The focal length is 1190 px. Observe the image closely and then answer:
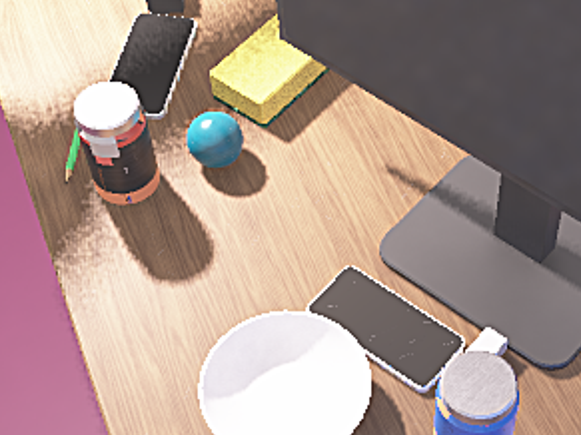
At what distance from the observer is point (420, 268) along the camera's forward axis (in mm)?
1124

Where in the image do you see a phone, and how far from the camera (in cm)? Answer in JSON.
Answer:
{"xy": [154, 58], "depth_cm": 131.2}

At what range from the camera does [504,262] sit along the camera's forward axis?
3.680ft

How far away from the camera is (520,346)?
3.497 feet

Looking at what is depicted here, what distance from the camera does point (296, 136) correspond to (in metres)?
1.245

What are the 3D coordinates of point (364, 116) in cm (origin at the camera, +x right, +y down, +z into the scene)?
(7.9, -10.6, 125.6)

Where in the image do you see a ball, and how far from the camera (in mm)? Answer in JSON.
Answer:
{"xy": [214, 140], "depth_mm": 1183}

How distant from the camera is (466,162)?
1.197 m

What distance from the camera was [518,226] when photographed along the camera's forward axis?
1102 millimetres

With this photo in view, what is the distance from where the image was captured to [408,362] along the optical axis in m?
1.067

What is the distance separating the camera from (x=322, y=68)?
4.211 feet
